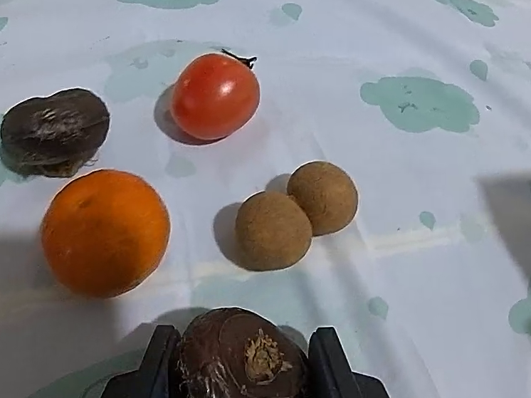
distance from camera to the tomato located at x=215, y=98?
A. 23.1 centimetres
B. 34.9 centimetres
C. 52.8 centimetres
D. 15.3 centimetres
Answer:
D. 15.3 centimetres
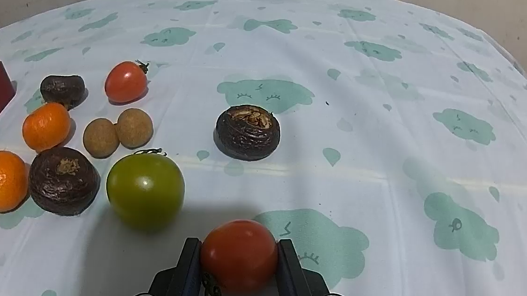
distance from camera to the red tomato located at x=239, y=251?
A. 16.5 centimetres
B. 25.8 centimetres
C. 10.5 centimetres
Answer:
C. 10.5 centimetres
